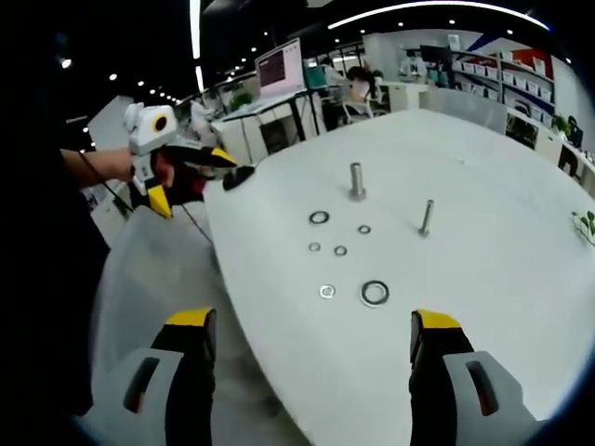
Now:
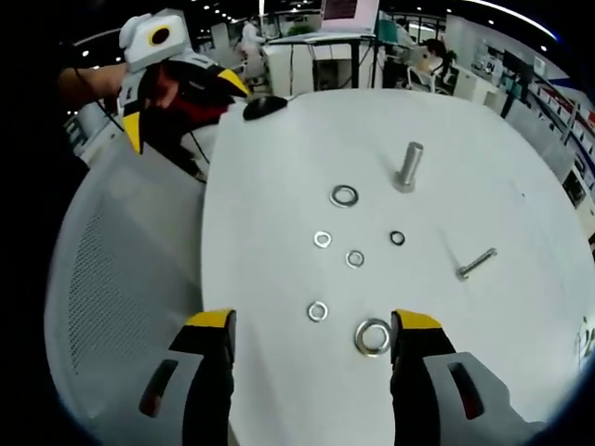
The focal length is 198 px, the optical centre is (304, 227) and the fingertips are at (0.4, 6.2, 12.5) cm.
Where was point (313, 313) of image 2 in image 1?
[323, 293]
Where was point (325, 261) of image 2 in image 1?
[320, 259]
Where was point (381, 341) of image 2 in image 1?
[381, 295]
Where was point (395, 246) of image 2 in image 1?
[365, 234]
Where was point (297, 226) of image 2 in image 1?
[293, 246]
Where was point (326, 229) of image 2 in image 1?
[314, 241]
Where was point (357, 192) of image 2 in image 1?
[327, 213]
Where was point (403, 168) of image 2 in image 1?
[353, 184]
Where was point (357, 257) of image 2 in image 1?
[341, 250]
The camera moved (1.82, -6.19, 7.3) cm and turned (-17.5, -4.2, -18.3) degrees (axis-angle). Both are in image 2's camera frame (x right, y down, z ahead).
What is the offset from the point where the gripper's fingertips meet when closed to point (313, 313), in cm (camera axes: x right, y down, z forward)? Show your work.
Match in image 1: (323, 293)
Lens distortion: small
With the camera's turn undone = (323, 293) rotated by (17.5, 4.2, 18.3) degrees = (325, 236)
Parallax in y = 236 - 313 = -77 px
Pixels from centre = 236 - 227 = 9 px
Depth = (focal length * move down - pixels from centre * move ahead) / parallax = (198 * (-6.19) - 9 * 7.3) / (-77) = (-1225.62 - 65.7) / (-77) = -1291.32 / (-77) = 16.8 cm
Right of the camera: about 0.8 cm
Down from the camera: about 7.8 cm
Offset = (right, down, depth) - fingertips = (0.8, 7.8, 16.8) - (0.4, 6.2, 12.5) = (0.4, 1.6, 4.3) cm
If I closed now, would that point be between the fingertips? no
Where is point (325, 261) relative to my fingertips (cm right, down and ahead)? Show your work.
Match in image 1: (320, 259)
Lens distortion: small
With the camera's turn undone = (320, 259) rotated by (17.5, 4.2, 18.3) degrees = (333, 205)
Parallax in y = 205 - 261 = -56 px
Pixels from centre = 205 - 227 = -22 px
Depth = (focal length * move down - pixels from centre * move ahead) / parallax = (198 * (-6.19) - (-22) * 7.3) / (-56) = (-1225.62 - (-160.6)) / (-56) = -1065.02 / (-56) = 19.0 cm
Right of the camera = (x - centre x) * depth / focal length = (325 - 304) * 19.0 / 198 = 2.0 cm
Down from the camera = (y - centre y) * depth / focal length = (261 - 227) * 19.0 / 198 = 3.3 cm
Offset = (right, down, depth) - fingertips = (2.0, 3.3, 19.0) - (0.4, 6.2, 12.5) = (1.6, -2.9, 6.5) cm
If I closed now, would that point be between the fingertips? no
